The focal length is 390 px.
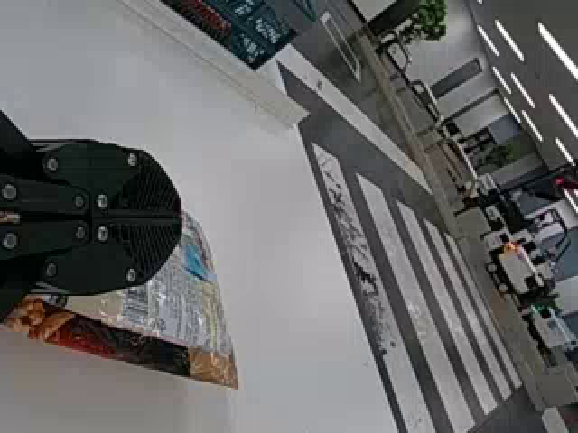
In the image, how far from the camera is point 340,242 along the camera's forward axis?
2.625 m

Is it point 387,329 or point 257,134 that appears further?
point 387,329

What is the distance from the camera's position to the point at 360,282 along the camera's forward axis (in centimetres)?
257.2

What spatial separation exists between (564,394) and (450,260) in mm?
2370

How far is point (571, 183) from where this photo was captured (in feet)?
17.919

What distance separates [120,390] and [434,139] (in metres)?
7.534

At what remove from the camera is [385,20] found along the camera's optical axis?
27.075 ft

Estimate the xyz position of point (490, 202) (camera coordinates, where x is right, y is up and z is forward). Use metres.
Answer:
(4.327, 0.291, 8.250)

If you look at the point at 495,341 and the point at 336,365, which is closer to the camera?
the point at 336,365

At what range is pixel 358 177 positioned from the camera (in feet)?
11.892

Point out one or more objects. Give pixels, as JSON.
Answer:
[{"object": "bag", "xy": [174, 302]}]

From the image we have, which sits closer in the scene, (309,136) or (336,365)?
(336,365)

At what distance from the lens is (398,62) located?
9182mm

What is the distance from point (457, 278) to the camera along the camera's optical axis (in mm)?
4990

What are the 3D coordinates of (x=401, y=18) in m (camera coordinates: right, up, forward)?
(2.371, 4.156, 8.094)

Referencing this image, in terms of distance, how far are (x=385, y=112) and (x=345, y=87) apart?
174.9 centimetres

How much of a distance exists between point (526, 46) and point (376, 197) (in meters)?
6.177

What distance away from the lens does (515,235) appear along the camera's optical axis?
880.8cm
